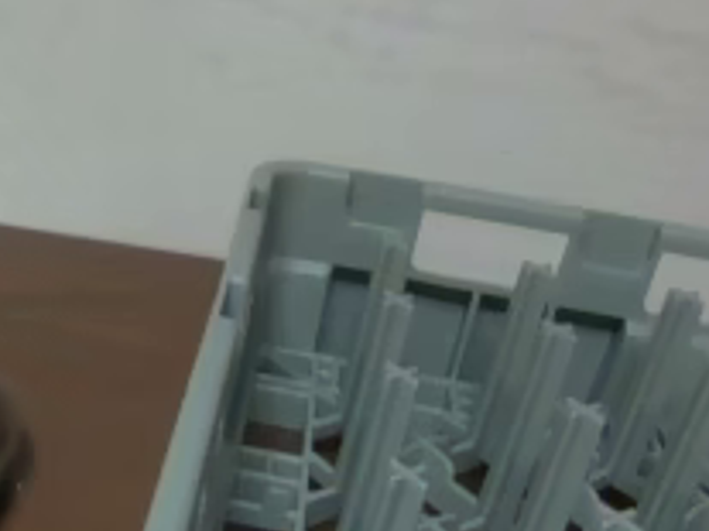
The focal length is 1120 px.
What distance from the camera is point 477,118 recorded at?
0.60 m

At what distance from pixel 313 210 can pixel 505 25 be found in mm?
164

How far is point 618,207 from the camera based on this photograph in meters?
0.63

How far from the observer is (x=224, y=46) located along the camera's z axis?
22.92 inches

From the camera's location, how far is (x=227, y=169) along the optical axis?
1.990 ft

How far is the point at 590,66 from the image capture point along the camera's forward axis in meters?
0.60

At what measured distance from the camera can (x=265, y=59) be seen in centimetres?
58.6

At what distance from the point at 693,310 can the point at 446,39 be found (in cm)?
19.1

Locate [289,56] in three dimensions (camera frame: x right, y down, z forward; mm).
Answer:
(-36, -105, 586)

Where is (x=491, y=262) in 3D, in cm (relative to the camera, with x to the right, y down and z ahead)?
(5.9, 0.0, 54.7)

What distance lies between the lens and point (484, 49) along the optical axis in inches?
23.31

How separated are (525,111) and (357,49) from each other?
9.0 cm

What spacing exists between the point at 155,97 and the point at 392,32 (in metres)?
0.12

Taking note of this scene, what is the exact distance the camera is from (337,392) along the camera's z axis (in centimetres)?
48.1

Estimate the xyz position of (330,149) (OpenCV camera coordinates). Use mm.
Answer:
(-16, -60, 606)

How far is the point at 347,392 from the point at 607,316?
11.4 cm

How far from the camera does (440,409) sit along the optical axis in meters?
0.49
